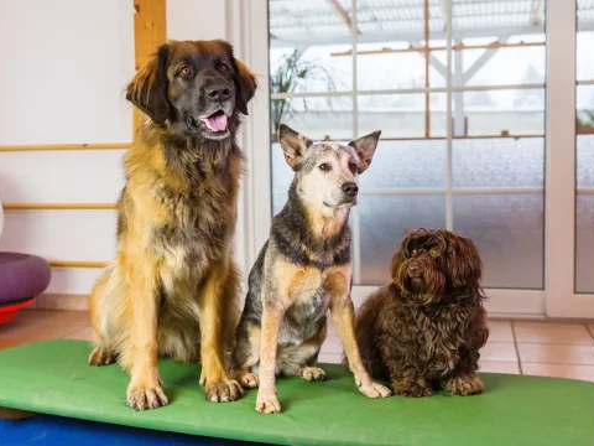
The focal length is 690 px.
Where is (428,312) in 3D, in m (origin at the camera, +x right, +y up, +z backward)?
(0.37, -0.25, -1.94)

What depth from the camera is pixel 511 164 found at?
13.1 ft

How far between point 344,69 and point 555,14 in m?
1.21

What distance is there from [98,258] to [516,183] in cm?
257

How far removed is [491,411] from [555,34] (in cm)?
258

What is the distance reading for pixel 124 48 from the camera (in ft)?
13.5

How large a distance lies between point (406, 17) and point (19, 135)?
8.21 feet

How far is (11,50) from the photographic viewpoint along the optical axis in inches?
170

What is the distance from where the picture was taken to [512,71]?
3.96m

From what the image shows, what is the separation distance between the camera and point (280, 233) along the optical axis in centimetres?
197

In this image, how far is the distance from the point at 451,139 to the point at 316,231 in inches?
91.6

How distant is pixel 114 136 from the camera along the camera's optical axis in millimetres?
4201

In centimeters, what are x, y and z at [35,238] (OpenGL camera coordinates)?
(-168, -10, -443)

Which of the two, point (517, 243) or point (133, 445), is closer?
point (133, 445)

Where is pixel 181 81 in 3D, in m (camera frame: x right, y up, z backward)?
(-0.34, 0.41, -2.01)

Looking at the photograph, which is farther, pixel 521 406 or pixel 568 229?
pixel 568 229

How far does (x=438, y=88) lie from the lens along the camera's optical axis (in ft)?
13.2

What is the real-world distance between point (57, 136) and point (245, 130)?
1.19 metres

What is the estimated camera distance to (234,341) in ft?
7.58

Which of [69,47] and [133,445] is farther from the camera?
[69,47]

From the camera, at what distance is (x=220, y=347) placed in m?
2.16
